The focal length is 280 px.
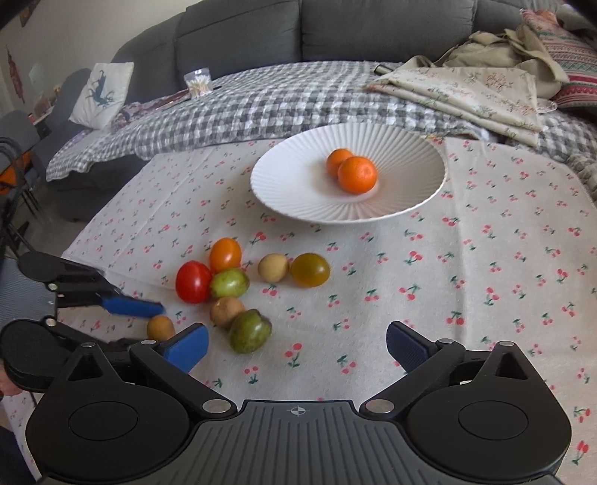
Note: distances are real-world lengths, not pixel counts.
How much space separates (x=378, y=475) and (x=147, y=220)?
0.421 metres

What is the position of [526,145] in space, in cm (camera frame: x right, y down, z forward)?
(34.2, -17.0, 28.9)

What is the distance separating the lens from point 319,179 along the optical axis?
32.5 centimetres

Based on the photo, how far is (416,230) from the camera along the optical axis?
0.252 meters

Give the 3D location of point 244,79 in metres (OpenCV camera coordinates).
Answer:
(-0.167, -0.541, 0.707)

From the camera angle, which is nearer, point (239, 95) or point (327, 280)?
point (327, 280)

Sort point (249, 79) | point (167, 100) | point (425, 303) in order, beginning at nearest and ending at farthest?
point (425, 303) < point (249, 79) < point (167, 100)

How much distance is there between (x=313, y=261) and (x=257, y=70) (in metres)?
0.841

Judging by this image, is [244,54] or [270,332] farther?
[244,54]

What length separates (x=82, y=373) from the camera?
0.188 ft

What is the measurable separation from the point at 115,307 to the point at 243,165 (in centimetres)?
29.0

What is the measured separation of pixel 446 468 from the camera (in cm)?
3.4

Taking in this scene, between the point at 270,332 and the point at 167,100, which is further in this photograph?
the point at 167,100

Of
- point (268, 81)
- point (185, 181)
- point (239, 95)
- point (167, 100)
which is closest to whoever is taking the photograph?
point (185, 181)

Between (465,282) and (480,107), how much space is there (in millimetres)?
344

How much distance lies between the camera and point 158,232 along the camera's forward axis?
34.0 centimetres

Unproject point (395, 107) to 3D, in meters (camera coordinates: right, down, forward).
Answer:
(0.152, -0.239, 0.377)

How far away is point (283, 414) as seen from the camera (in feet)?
0.177

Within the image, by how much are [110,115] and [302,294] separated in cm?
139.3

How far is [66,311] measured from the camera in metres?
0.272

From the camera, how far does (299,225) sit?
0.942 feet

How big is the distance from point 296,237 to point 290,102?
0.300 meters

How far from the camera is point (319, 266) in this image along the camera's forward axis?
22.1 cm
